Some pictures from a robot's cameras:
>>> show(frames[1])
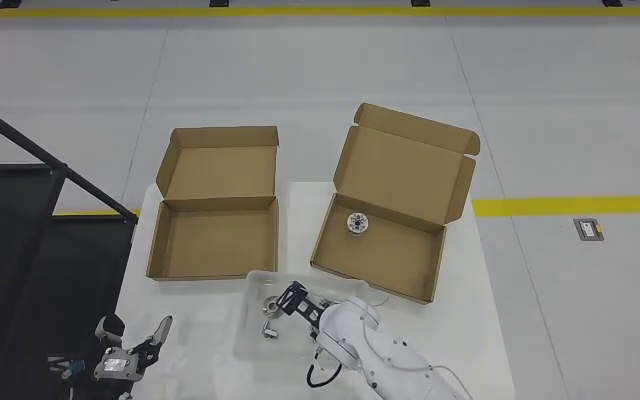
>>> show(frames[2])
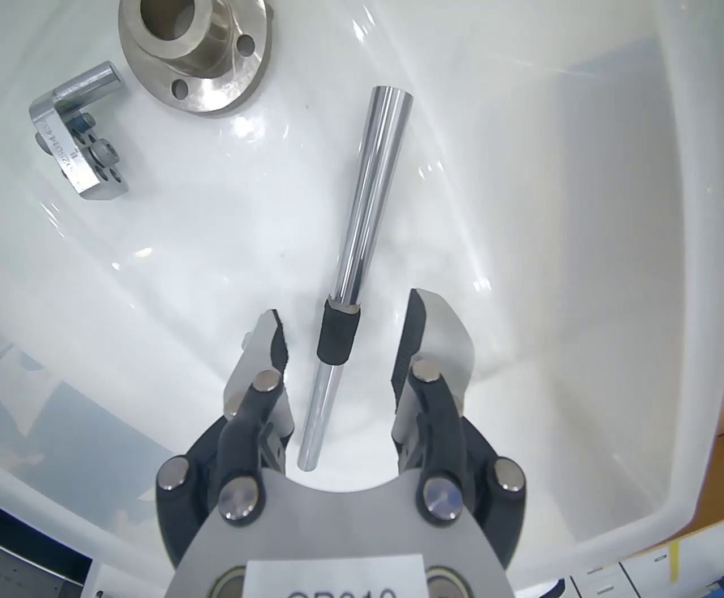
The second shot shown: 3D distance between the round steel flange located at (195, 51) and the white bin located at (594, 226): 7.6 inches.
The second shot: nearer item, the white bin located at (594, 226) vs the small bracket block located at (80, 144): The small bracket block.
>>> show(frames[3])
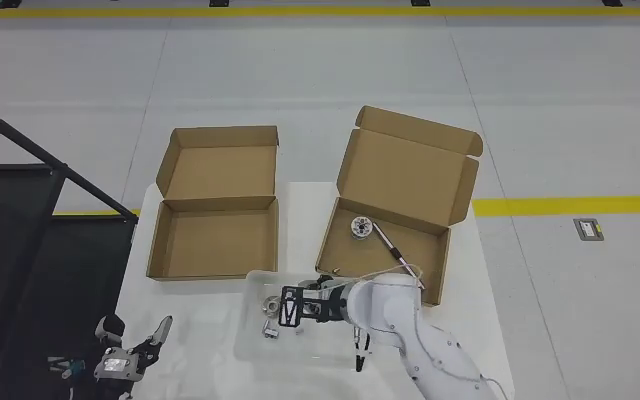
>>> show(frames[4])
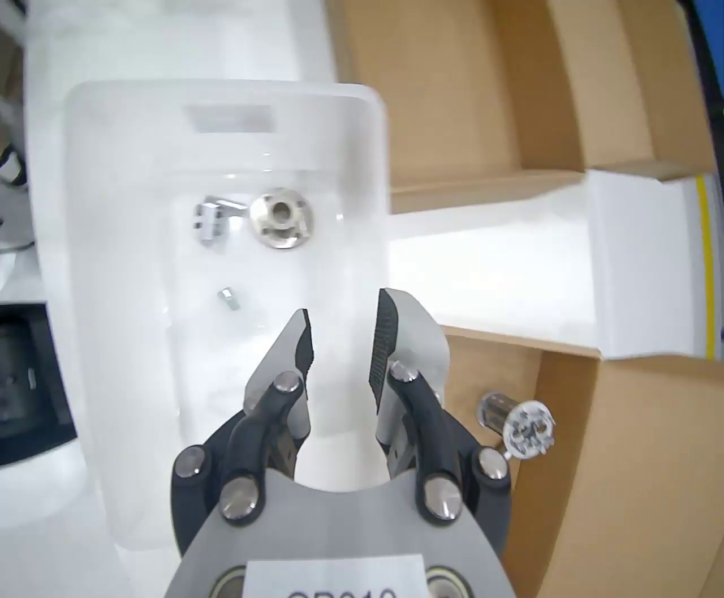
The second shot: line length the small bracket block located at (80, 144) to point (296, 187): 3.3 inches.
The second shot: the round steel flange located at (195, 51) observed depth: 3.3 inches.
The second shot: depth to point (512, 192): 5.1 inches.
